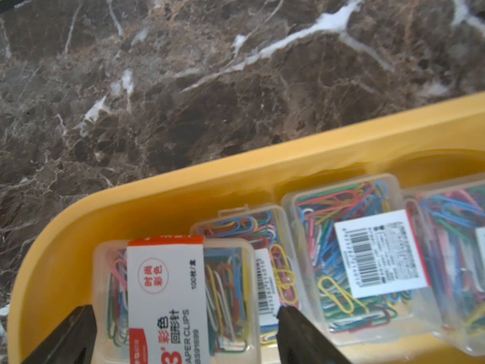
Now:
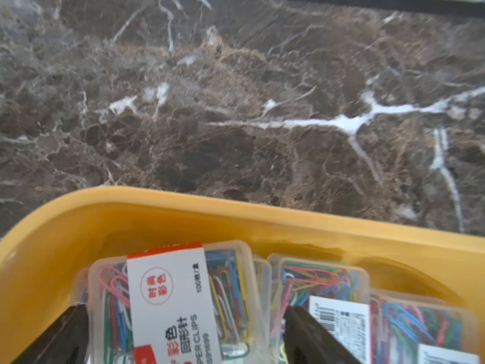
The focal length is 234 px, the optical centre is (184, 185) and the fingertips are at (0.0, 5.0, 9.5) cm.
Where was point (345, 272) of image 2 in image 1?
[369, 184]
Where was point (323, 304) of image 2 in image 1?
[351, 227]
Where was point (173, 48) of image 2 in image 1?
[122, 30]
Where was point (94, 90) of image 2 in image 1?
[66, 108]
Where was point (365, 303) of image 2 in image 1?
[400, 209]
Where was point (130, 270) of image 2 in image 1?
[129, 257]
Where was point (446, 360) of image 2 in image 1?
out of view
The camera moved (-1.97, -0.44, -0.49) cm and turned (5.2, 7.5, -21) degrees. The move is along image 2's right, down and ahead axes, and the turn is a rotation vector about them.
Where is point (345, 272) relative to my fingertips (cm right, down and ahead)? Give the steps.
In image 1: (369, 184)
Lens distortion: small
Without the rotation = (369, 184) rotated by (-5.2, -7.5, 21) degrees = (312, 261)
Disparity in x = 312 - 345 = -33 px
Pixels from centre = 312 - 184 = 128 px
Depth = (focal length * move right - pixels from centre * move ahead) / disparity = (234 * (-1.97) - 128 * (-0.49)) / (-33) = (-460.98 - (-62.72)) / (-33) = -398.26 / (-33) = 12.1 cm
Right of the camera ~ 8.4 cm
Down from the camera ~ 4.2 cm
From the fingertips = (right, down, depth) - fingertips = (8.4, 4.2, 12.1) - (0.0, 5.0, 9.5) = (8.4, -0.8, 2.6) cm
Is that point where the fingertips would close? no
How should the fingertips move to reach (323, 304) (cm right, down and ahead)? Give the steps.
In image 1: (351, 227)
Lens distortion: small
Without the rotation = (351, 227) rotated by (-5.2, -7.5, 21) degrees = (285, 295)
Disparity in x = 285 - 323 = -38 px
Pixels from centre = 285 - 184 = 101 px
Depth = (focal length * move right - pixels from centre * move ahead) / disparity = (234 * (-1.97) - 101 * (-0.49)) / (-38) = (-460.98 - (-49.49)) / (-38) = -411.49 / (-38) = 10.8 cm
Right of the camera ~ 6.4 cm
Down from the camera ~ 5.2 cm
From the fingertips = (right, down, depth) - fingertips = (6.4, 5.2, 10.8) - (0.0, 5.0, 9.5) = (6.4, 0.2, 1.3) cm
Is that point where the fingertips would close? no
